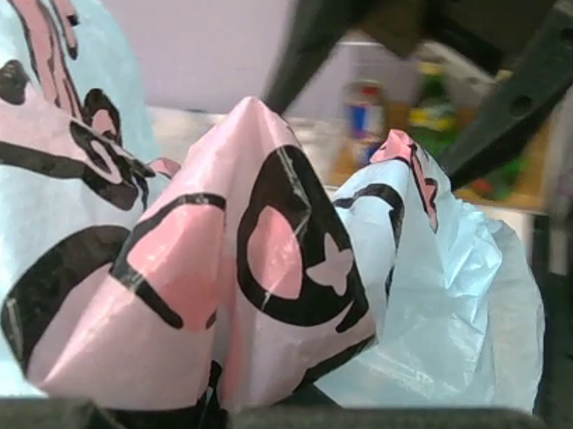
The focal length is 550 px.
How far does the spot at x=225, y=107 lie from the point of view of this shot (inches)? 39.6
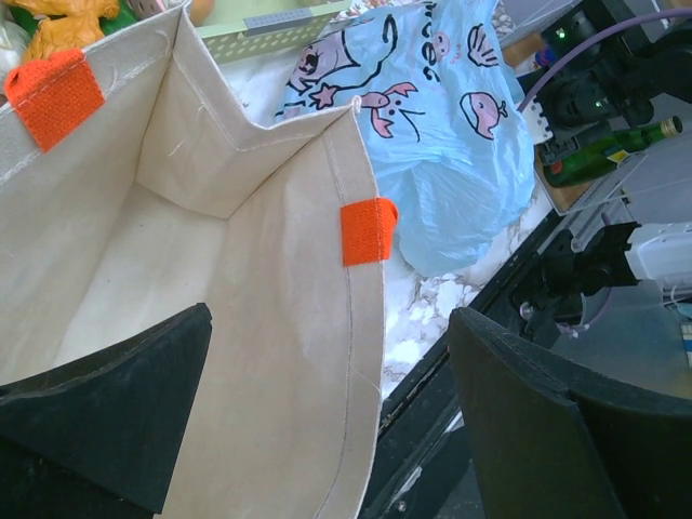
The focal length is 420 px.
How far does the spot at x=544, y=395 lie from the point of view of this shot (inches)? 3.0
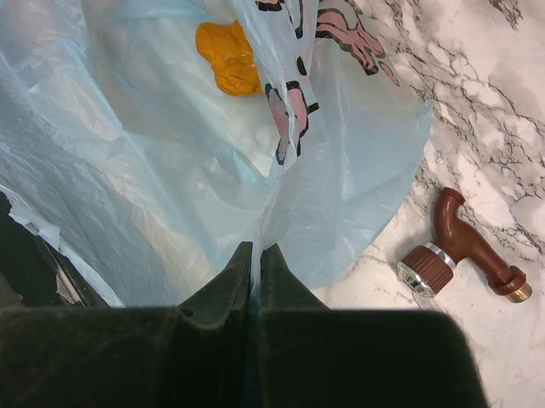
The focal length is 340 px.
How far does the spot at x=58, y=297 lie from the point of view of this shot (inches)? 13.5
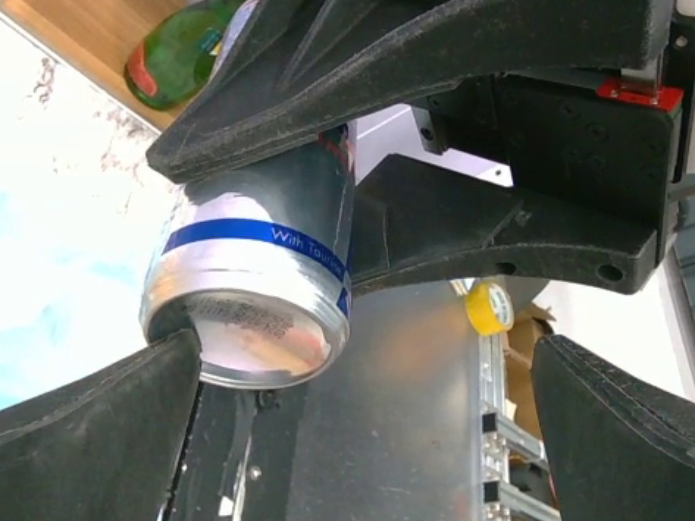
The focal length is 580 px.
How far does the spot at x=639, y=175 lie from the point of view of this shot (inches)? 5.8
